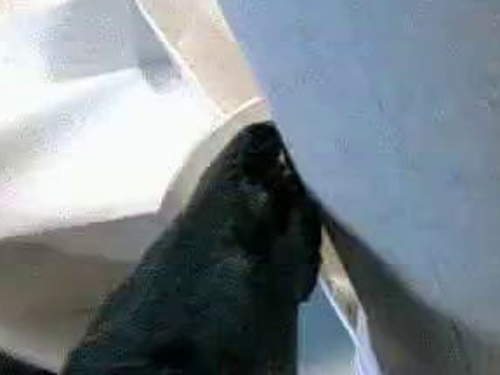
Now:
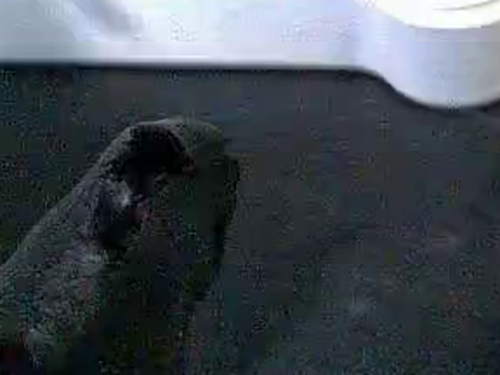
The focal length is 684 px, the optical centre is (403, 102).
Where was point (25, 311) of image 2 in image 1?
on the gripper
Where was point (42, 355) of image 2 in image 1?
on the gripper
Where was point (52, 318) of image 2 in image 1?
on the gripper
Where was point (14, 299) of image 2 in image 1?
on the gripper
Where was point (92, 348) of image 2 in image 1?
on the gripper
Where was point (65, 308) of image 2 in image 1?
on the gripper
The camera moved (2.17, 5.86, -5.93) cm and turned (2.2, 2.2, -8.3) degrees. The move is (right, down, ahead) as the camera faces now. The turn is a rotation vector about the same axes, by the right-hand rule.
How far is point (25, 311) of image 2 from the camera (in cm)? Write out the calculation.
Same point in image 1: it moves with the camera, so can't triangulate
Estimated depth: about 6.0 cm
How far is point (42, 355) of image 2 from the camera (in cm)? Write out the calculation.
Same point in image 1: it moves with the camera, so can't triangulate
Estimated depth: about 5.7 cm
